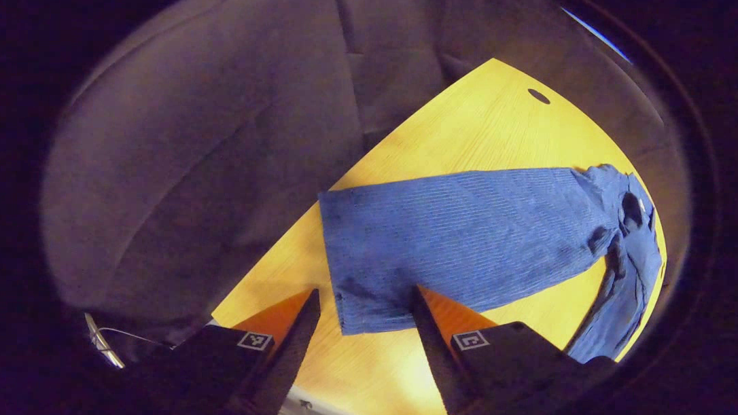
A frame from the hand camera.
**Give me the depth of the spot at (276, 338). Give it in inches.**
3.1 in

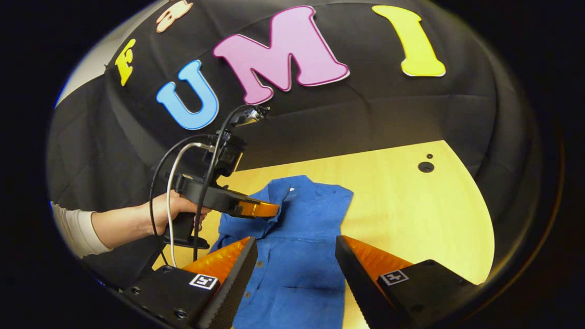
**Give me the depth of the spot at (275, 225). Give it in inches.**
17.2 in

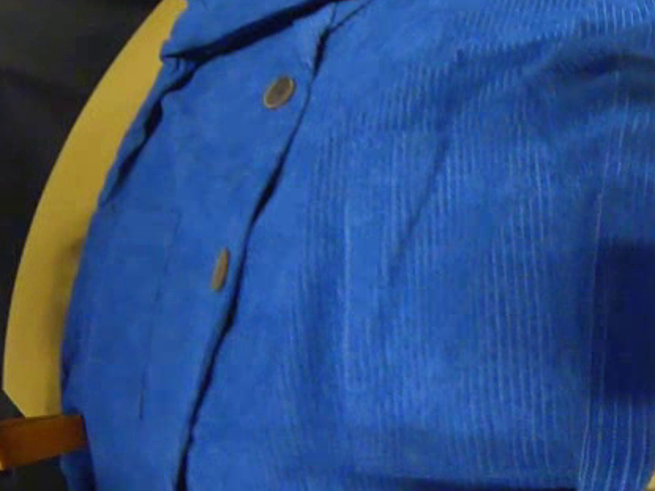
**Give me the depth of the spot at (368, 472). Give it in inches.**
6.4 in

